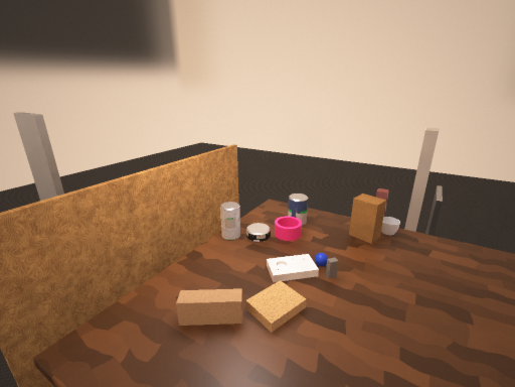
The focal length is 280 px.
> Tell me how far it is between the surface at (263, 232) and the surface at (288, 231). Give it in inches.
3.4
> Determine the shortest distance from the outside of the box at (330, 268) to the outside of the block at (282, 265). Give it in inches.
0.9
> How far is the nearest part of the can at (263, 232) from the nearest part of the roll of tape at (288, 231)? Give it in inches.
0.7
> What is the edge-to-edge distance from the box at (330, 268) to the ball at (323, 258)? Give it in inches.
1.0
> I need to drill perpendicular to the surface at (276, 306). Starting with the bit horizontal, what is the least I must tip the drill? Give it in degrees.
90
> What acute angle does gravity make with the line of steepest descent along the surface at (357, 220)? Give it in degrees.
0
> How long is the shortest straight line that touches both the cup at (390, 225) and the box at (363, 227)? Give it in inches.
1.0
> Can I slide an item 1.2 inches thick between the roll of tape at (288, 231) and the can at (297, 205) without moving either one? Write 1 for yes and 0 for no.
0
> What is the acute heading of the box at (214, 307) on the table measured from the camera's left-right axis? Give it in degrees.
2
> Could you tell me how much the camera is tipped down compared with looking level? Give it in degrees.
21
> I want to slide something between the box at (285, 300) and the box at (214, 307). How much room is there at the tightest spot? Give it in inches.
0.3
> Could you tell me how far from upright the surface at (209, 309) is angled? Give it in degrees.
0
